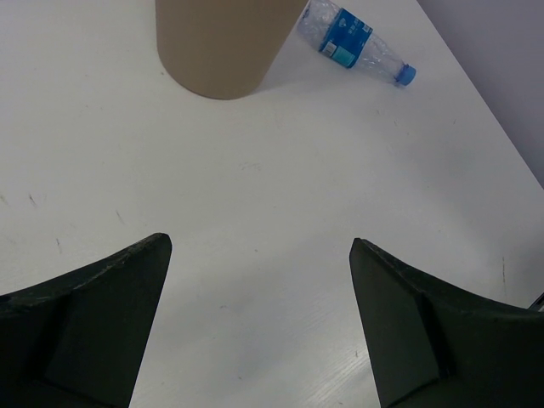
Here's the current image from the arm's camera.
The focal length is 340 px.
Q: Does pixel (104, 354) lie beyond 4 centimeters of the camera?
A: yep
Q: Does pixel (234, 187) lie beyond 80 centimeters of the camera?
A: nope
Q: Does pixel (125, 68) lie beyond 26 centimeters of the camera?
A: yep
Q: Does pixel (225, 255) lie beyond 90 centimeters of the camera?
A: nope
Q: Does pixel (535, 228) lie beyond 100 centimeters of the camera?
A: nope
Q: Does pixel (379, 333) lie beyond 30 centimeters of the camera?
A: nope
